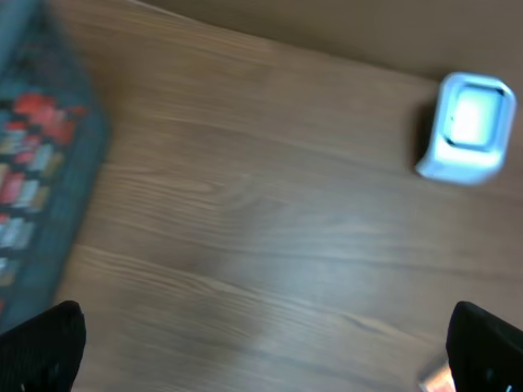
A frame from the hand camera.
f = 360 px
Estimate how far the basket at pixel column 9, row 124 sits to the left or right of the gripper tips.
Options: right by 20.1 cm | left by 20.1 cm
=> left by 20.1 cm
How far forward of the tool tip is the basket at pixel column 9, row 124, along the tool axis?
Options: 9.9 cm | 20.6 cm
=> 20.6 cm
